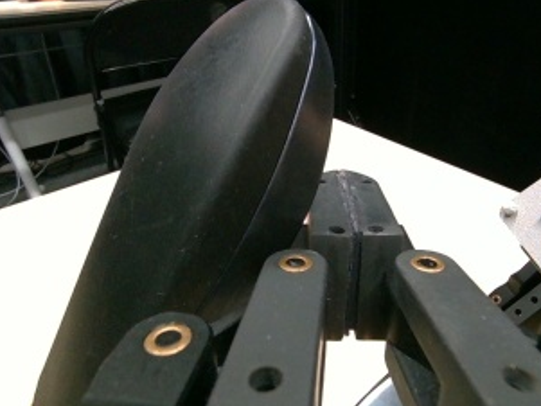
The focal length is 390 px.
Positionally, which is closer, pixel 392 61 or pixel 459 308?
pixel 459 308

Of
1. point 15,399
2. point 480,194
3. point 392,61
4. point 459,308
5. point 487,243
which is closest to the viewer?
point 459,308

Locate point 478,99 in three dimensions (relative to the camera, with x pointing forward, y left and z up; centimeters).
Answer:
(102.6, -57.9, 28.8)

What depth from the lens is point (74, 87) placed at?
1830 mm

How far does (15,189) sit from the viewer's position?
1805 millimetres

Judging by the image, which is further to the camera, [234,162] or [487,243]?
[487,243]

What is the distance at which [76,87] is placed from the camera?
1.83 m

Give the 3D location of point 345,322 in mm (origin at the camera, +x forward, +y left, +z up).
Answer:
(86, -17, -27)

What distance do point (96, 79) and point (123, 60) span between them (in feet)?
0.28

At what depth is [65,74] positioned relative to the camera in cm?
179.3

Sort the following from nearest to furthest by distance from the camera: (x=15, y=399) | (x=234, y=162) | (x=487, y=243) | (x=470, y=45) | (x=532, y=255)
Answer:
(x=234, y=162)
(x=532, y=255)
(x=15, y=399)
(x=487, y=243)
(x=470, y=45)

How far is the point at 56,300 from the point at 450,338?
0.35 m

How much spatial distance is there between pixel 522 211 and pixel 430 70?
113.1 centimetres

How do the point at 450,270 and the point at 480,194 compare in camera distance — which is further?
the point at 480,194

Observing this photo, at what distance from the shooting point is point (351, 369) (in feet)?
0.84

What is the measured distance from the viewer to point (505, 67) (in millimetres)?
931

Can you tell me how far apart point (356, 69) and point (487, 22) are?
52.6 centimetres

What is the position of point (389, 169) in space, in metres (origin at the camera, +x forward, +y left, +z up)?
(0.472, -0.148, 0.041)

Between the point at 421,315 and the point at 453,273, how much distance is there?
13mm

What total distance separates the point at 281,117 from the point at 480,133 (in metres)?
1.16

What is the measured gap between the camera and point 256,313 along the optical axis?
0.203 ft

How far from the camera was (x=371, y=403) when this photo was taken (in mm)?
235

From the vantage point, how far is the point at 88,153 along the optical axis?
2044 mm
